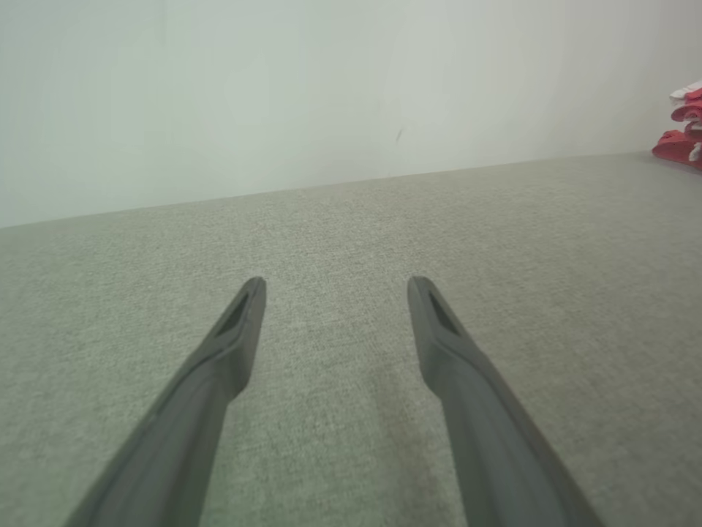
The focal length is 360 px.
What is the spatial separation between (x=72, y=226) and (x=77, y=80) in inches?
8.35

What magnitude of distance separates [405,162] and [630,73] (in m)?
0.388

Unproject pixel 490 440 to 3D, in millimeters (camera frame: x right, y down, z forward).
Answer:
(26, 33, 65)

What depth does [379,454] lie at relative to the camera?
0.109m

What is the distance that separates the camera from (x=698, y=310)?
168mm

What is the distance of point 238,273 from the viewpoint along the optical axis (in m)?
0.184

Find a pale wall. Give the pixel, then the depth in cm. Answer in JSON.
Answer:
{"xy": [229, 95], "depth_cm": 40.7}

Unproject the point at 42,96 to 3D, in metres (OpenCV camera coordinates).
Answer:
(-0.323, -0.175, 0.349)

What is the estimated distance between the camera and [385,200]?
27.4 cm

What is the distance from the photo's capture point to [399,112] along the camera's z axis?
481 mm

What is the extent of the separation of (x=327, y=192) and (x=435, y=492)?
23.5cm

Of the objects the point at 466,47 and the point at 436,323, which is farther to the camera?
the point at 466,47

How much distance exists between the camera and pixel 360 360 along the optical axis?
0.452 feet

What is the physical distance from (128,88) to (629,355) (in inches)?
18.76

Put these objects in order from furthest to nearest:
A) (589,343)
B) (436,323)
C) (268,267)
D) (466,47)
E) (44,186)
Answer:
(466,47) > (44,186) > (268,267) > (589,343) > (436,323)

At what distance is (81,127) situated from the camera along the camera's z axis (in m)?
0.374

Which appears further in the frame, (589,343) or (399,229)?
(399,229)

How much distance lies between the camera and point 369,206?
0.266 metres
